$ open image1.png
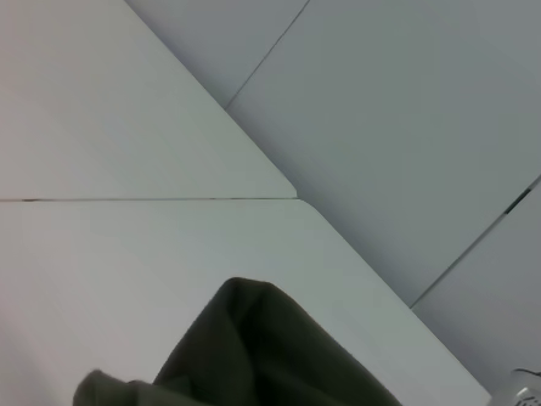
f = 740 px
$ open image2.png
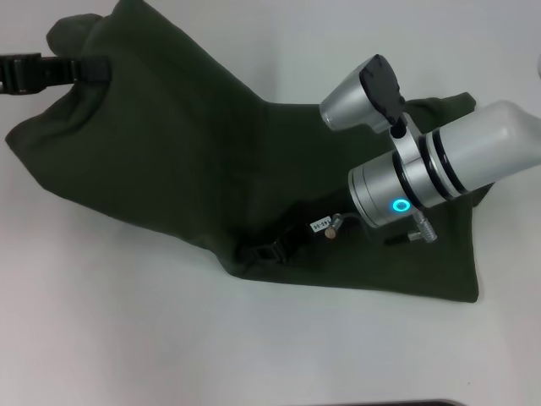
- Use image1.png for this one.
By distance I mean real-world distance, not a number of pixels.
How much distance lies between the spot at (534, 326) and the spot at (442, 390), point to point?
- About 0.177 meters, straight-line.
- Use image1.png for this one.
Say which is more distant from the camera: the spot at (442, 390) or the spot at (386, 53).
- The spot at (386, 53) is the farther one.
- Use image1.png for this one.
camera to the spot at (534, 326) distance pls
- The spot at (534, 326) sits about 0.907 meters away.
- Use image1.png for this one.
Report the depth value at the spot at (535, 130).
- I'd estimate 0.892 meters.
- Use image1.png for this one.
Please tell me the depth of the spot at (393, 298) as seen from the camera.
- I'd say 0.919 meters.
